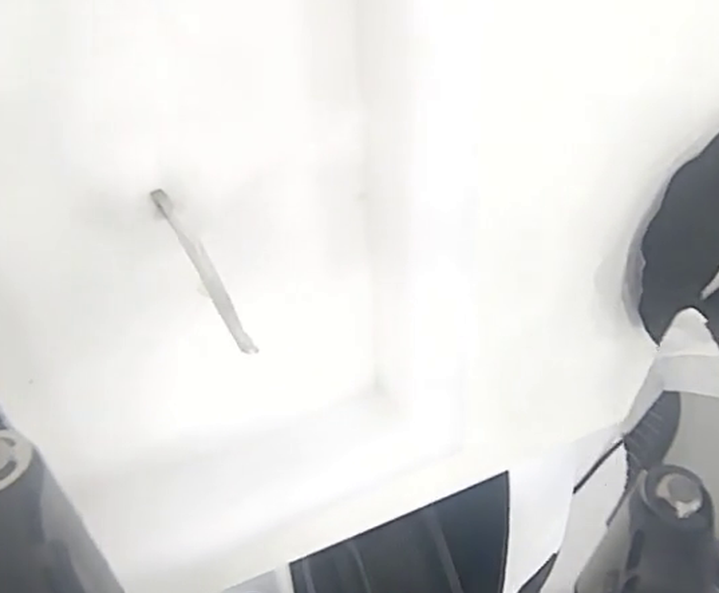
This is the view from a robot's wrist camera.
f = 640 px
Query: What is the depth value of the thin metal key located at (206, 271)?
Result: Roughly 17.8 centimetres
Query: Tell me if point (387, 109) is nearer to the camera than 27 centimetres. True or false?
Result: True
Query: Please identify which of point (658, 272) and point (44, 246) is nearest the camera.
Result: Point (44, 246)
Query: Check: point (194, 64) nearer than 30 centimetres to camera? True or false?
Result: True
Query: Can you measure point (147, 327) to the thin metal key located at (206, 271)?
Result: Roughly 2.7 centimetres
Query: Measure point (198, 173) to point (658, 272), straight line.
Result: Roughly 20.3 centimetres
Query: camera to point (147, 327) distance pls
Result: Roughly 18.7 centimetres
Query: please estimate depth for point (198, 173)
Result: Roughly 16.8 centimetres
